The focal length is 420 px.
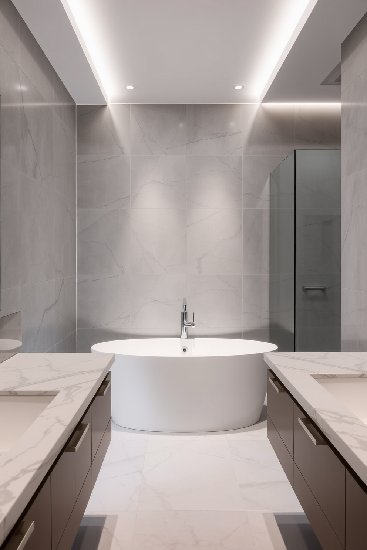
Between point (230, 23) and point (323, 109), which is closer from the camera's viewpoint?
point (230, 23)

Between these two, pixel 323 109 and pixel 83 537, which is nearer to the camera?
pixel 83 537

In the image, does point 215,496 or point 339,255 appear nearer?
point 215,496

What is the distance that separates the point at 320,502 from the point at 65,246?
278cm

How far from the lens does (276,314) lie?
3.66 metres

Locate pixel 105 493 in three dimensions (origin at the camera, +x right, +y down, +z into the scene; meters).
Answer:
(-0.42, 1.17, 2.22)

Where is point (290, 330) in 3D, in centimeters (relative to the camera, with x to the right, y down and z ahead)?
(83, 44, 322)

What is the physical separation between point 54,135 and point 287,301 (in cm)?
218

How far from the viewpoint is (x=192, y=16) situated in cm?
255

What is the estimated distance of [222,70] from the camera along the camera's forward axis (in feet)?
10.6

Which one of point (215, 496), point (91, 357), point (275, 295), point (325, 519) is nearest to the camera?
point (325, 519)

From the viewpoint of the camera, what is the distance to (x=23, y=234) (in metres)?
2.44

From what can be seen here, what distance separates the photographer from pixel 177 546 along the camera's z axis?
1.79 m

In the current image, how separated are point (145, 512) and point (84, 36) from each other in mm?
2930

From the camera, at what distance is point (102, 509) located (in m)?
2.07

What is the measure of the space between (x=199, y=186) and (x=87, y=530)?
2849mm

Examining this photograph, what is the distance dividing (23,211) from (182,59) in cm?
164

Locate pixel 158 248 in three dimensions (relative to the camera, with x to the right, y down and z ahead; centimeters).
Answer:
(-23, -25, 386)

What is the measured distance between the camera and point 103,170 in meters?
3.83

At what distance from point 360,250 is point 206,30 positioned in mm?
1729

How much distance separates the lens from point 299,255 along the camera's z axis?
10.3 ft

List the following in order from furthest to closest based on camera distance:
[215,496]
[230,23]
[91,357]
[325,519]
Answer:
[230,23]
[215,496]
[91,357]
[325,519]

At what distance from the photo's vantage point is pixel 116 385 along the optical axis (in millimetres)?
3021
